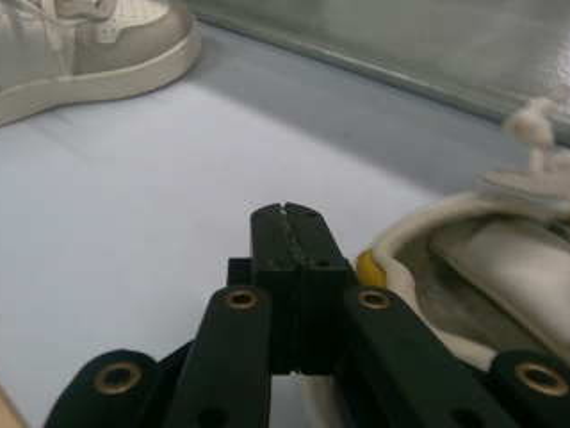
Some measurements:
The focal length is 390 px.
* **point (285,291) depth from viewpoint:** 7.6 centimeters
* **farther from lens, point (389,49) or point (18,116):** Point (389,49)
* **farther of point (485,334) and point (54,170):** Point (54,170)
